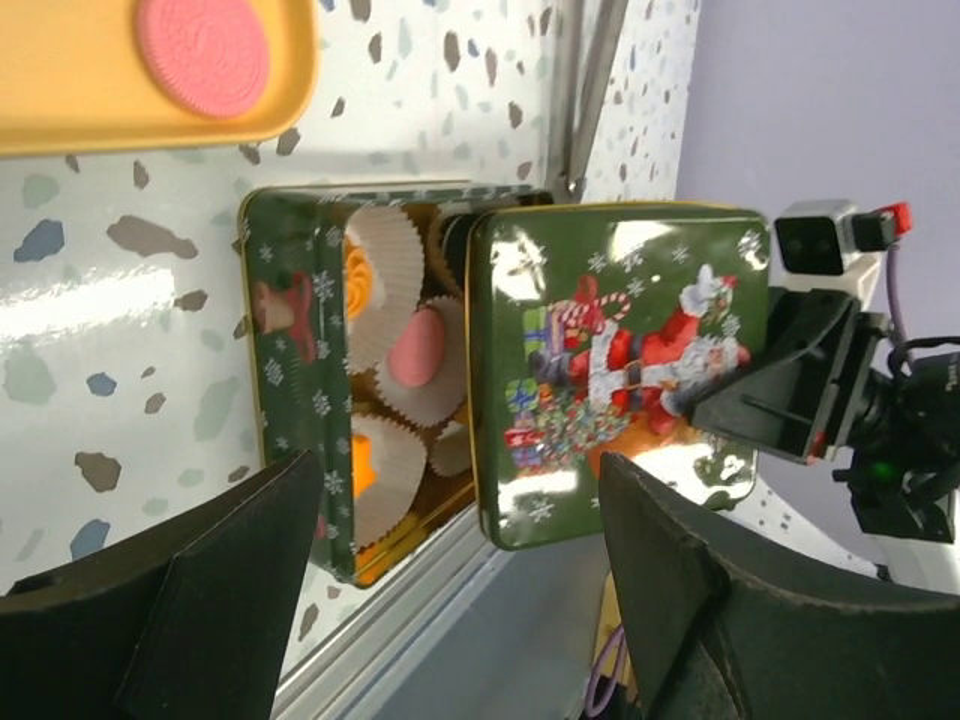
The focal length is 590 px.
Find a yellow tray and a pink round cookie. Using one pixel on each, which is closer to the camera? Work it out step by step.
Yellow tray: at (78, 90), depth ≈ 16.8 cm
Pink round cookie: at (204, 48), depth ≈ 19.0 cm
Comparison: 16.8 < 19.0
Closer to the camera: yellow tray
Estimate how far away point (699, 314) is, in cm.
30.1
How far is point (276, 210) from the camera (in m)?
0.215
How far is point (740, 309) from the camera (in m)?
0.310
